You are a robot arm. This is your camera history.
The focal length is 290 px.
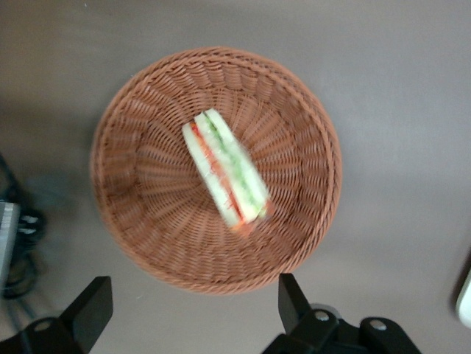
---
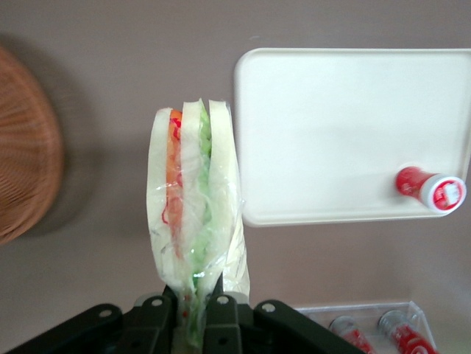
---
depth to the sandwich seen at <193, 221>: 13.0 centimeters
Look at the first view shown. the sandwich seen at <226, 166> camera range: 28.4 centimeters
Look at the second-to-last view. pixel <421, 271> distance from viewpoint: 41.5 centimeters
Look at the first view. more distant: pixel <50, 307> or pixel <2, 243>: pixel <50, 307>
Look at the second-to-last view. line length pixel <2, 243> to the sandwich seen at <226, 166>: 28.2 centimeters
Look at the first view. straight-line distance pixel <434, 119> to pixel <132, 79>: 37.5 centimeters
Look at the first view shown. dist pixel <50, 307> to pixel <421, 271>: 56.1 centimeters
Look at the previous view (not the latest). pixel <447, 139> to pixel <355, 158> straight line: 12.2 centimeters
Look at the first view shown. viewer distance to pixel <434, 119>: 36.8 centimeters
